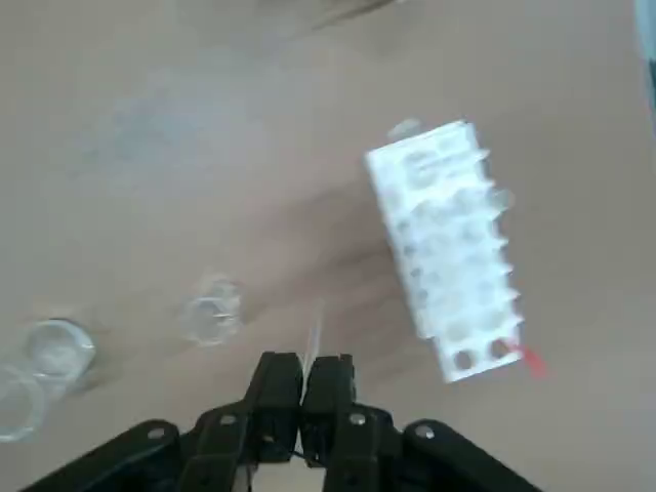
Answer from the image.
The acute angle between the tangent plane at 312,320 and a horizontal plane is 0 deg.
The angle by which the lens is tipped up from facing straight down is 14 deg.
